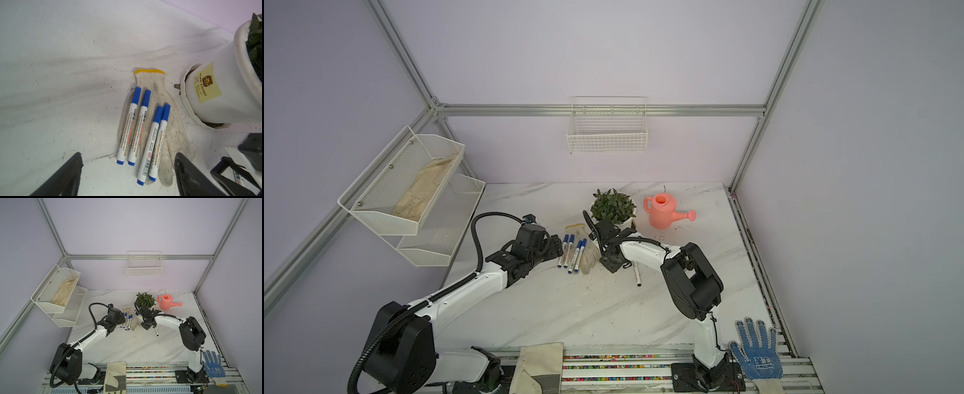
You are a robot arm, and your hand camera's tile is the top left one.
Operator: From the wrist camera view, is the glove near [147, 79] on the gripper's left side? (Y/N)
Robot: N
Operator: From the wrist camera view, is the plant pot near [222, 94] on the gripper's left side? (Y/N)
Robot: N
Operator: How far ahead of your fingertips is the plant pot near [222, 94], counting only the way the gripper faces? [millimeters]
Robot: 102
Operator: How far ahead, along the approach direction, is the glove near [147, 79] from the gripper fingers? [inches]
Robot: 7.0
